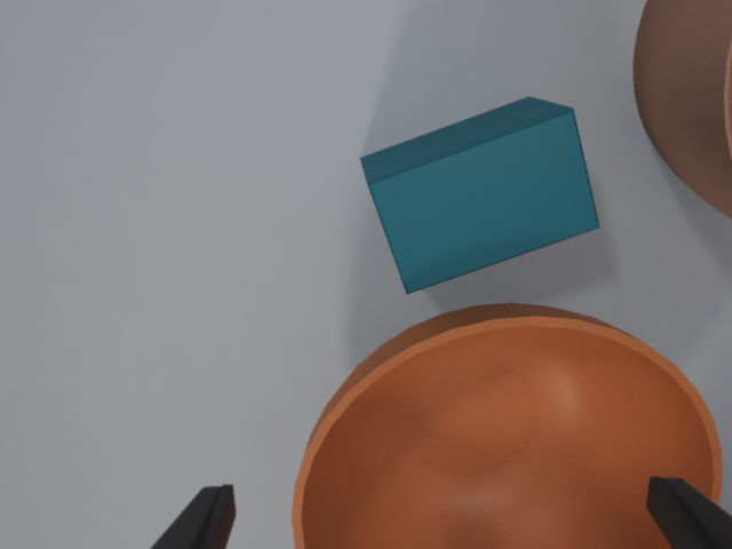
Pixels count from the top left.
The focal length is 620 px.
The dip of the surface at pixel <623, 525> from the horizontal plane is 64°.
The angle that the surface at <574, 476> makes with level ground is 42°.
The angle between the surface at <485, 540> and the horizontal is 50°.
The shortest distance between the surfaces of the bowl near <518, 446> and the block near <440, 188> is 10 millimetres.
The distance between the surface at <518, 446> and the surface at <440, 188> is 129 millimetres.
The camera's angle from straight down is 21°.
